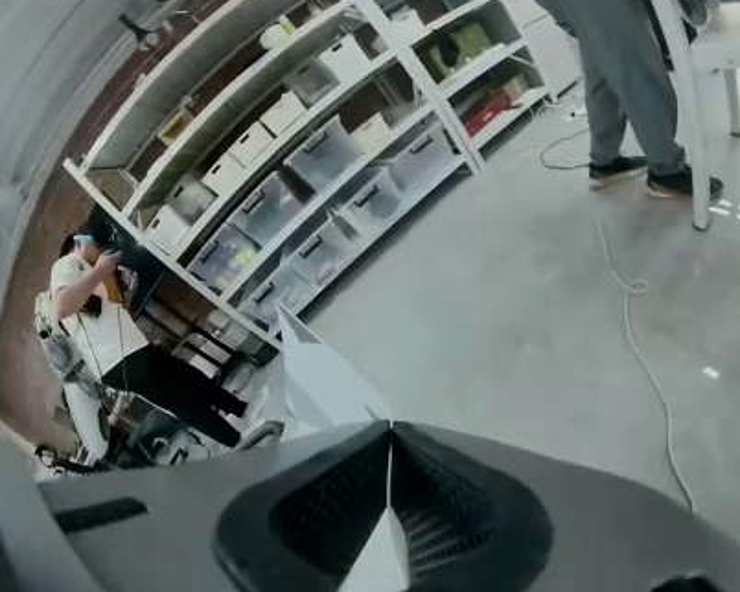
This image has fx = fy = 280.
Relative to the camera, the spot at pixel 199,353 sits at a depth of two hundred twenty-four centimetres.
From the camera's viewpoint, the farther of the spot at pixel 286,54 and the spot at pixel 538,125 is the spot at pixel 538,125.
The photo places the spot at pixel 394,133 at a depth of one hundred fifty-seven centimetres.
Measured point to point, the spot at pixel 538,125 and the spot at pixel 286,54 are one hundred seventy-six centimetres apart.
The estimated depth of the spot at pixel 345,313 from the camera is one hundred seventy-three centimetres.
The spot at pixel 485,206 is at a depth of one hundred forty-four centimetres.
